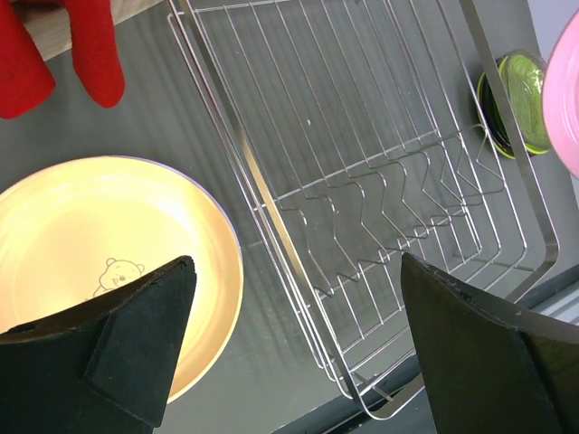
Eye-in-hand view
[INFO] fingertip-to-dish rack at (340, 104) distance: 12.5 inches
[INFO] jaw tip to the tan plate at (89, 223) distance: 8.5 inches
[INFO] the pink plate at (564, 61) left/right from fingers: 8.5 inches to the right
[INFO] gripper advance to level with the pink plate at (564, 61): 7.9 inches
